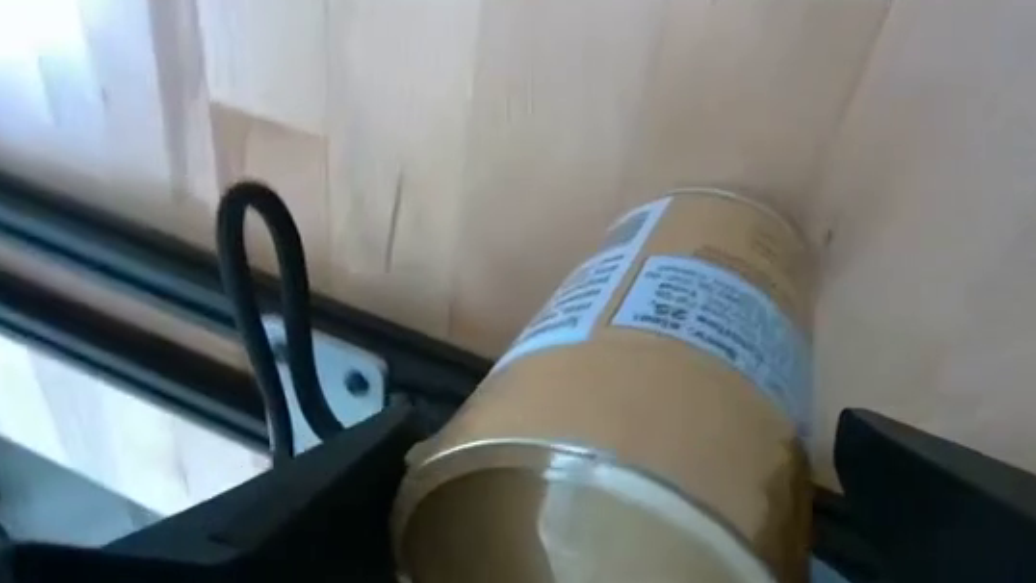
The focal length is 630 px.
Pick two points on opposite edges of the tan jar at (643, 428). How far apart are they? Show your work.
Actual size ≈ 5.2 cm
Edges: (443, 428), (809, 428)
Apparent size = 809 - 443 = 366 px
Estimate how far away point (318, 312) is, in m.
0.223
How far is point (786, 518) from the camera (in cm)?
7.5
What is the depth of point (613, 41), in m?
0.155
